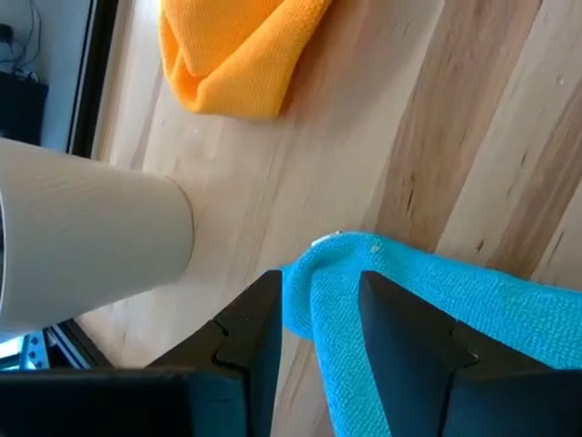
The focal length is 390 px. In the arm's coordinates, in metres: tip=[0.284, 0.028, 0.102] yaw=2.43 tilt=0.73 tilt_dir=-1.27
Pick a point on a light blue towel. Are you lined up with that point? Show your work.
Light blue towel: at (568, 327)
Spot straight below the gripper: (439, 262)
Error right in the picture: about 0.052 m
Error up in the picture: about -0.020 m
Picture right, in the arm's axes = (cos(yaw), sin(yaw)) = (cos(2.43), sin(2.43)) = (-0.757, 0.653)
Picture up, in the arm's axes = (-sin(yaw), cos(yaw)) = (-0.653, -0.757)
Move = error right * picture right + error up * picture up = 0.052 * (-0.757, 0.653) + (-0.020) * (-0.653, -0.757) = (-0.026, 0.049) m
Goal = tip + move = (0.284, 0.028) + (-0.026, 0.049) = (0.258, 0.077) m
Distance to move = sqrt((-0.026)^2 + 0.049^2) = 0.055 m
Lined up (within 0.02 m)? 0.055 >= 0.02, so no
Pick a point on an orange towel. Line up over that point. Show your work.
Orange towel: at (233, 40)
Spot straight below the gripper: (439, 262)
Error right in the picture: about -0.112 m
Error up in the picture: about 0.130 m
Picture right, in the arm's axes = (cos(yaw), sin(yaw)) = (cos(2.43), sin(2.43)) = (-0.757, 0.653)
Picture up, in the arm's axes = (-sin(yaw), cos(yaw)) = (-0.653, -0.757)
Move = error right * picture right + error up * picture up = -0.112 * (-0.757, 0.653) + 0.130 * (-0.653, -0.757) = (0.000, -0.172) m
Goal = tip + move = (0.284, 0.028) + (0.000, -0.172) = (0.284, -0.144) m
Distance to move = sqrt(0.000^2 + (-0.172)^2) = 0.172 m
Lined up already (within 0.02 m)? 0.172 >= 0.02, so no
